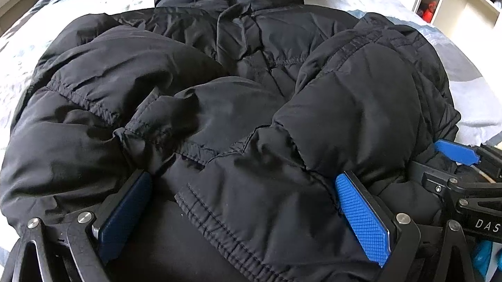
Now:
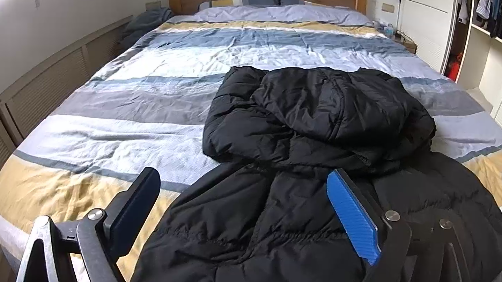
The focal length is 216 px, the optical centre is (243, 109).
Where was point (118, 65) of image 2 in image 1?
[8, 39]
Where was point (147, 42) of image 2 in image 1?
[48, 0]
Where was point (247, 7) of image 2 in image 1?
out of view
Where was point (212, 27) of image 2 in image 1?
out of view
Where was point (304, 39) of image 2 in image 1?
out of view
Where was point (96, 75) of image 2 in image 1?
out of view
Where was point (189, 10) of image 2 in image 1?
out of view
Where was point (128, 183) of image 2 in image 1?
out of view
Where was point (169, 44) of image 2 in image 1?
out of view
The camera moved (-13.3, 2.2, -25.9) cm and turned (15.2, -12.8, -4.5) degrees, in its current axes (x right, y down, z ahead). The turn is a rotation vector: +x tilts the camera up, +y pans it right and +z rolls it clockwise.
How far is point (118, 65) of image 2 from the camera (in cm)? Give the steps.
Match in image 1: (8, 39)
Lens distortion: too large to triangulate
Depth by eye ≈ 84.1 cm
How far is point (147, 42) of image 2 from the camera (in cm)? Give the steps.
Match in image 1: (48, 0)
Lens distortion: too large to triangulate
Depth by eye ≈ 110.8 cm
